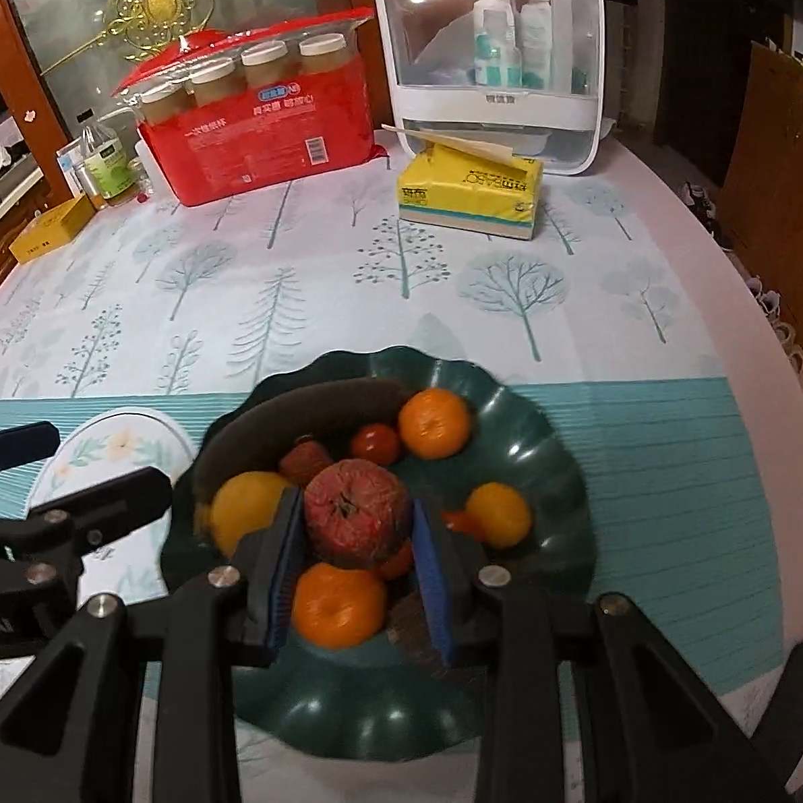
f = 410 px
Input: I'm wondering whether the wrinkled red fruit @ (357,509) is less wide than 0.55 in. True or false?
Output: False.
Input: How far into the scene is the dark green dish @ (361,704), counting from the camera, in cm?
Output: Roughly 16.1 cm.
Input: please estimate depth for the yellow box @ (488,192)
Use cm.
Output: Roughly 32.7 cm.
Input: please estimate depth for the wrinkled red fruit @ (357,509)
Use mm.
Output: Roughly 109 mm.
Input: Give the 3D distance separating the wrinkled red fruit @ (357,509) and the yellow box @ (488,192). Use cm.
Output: Roughly 32.5 cm.
